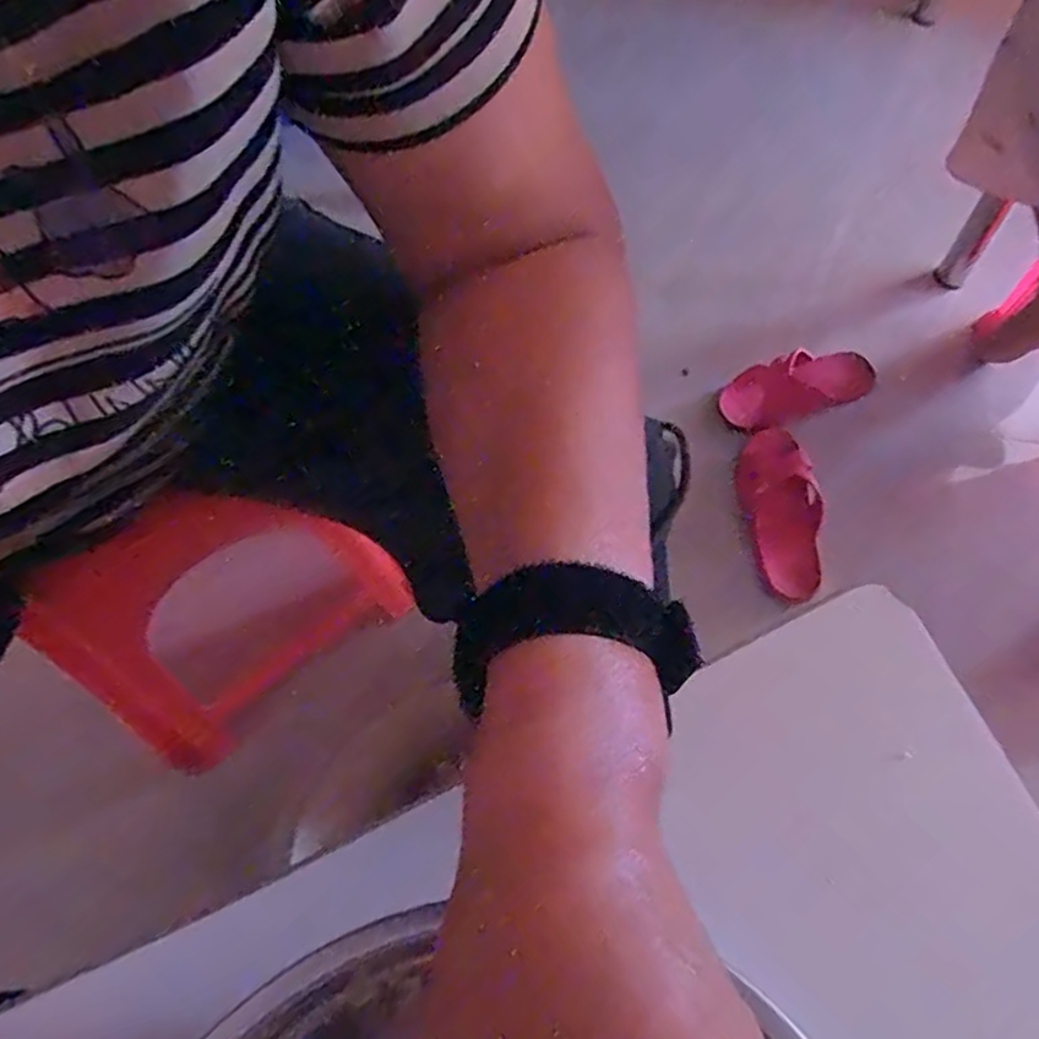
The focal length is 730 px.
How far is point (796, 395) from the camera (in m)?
0.932
